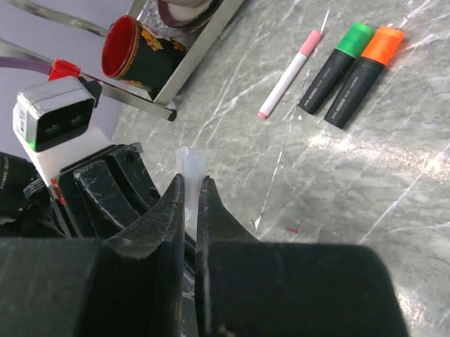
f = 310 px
Operator: If a laser dot intended for the pink cap at pixel 313,39 fell on the orange cap at pixel 381,48, would the dot be off to the right or left of where it should be?
Robot: right
Operator: Drawing a vertical line through the orange cap at pixel 381,48, how many of the pink cap at pixel 313,39 and the orange cap at pixel 381,48 lie strictly to its right in the picture: none or one?
Robot: none
Operator: A vertical line starts at the photo's centre and slides sideways. To cross the green cap at pixel 357,39 before reaching a side edge, which way should it slide, left or right?
Robot: right
